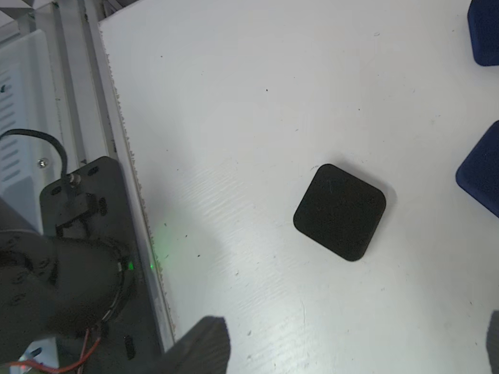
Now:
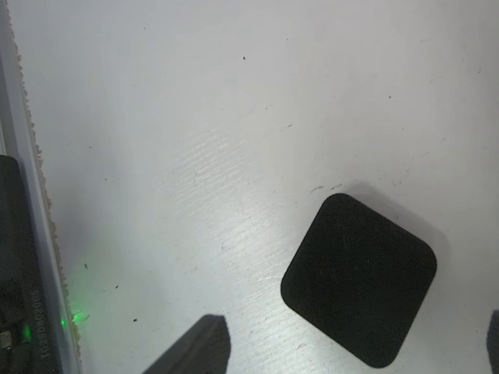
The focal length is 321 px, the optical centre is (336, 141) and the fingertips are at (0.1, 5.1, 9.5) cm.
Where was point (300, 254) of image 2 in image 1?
[304, 199]
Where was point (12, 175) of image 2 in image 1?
[116, 170]
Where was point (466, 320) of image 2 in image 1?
[407, 237]
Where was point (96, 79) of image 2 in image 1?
[169, 107]
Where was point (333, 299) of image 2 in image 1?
[324, 225]
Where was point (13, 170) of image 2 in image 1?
[116, 167]
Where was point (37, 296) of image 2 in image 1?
[134, 244]
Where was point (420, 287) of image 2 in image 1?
[377, 214]
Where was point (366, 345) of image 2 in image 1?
[345, 249]
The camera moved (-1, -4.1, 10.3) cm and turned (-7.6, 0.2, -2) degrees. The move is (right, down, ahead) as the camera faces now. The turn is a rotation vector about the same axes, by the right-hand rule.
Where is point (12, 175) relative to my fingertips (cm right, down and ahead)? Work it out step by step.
In image 1: (116, 170)
Lens distortion: small
With the camera's turn undone = (116, 170) rotated by (7.6, -0.2, 2) degrees = (115, 120)
Disparity in x = 115 - 12 = 103 px
Pixels from centre = 115 - 336 = -221 px
Depth = (focal length × move right - pixels from centre × move ahead) / disparity = (321 × (-1) - (-221) × 10.3) / 103 = (-321 - (-2276.3)) / 103 = 1955.3 / 103 = 19.0 cm
Right of the camera ≈ -19.3 cm
Down from the camera ≈ 1.9 cm
From the fingertips = (right, down, depth) - fingertips = (-19.3, 1.9, 19.0) - (0.1, 5.1, 9.5) = (-19.4, -3.2, 9.5) cm
Between the fingers? no
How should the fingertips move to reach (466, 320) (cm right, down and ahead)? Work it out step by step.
In image 1: (407, 237)
Lens distortion: small
With the camera's turn undone = (407, 237) rotated by (7.6, -0.2, 2) degrees = (401, 194)
Disparity in y = 194 - 320 = -126 px
Pixels from centre = 194 - 141 = 53 px
Depth = (focal length × move down - pixels from centre × move ahead) / disparity = (321 × (-4.1) - 53 × 10.3) / (-126) = (-1316.1 - 545.9) / (-126) = -1862 / (-126) = 14.8 cm
Right of the camera ≈ 5.9 cm
Down from the camera ≈ 7.7 cm
From the fingertips = (right, down, depth) - fingertips = (5.9, 7.7, 14.8) - (0.1, 5.1, 9.5) = (5.8, 2.6, 5.3) cm
Between the fingers? no
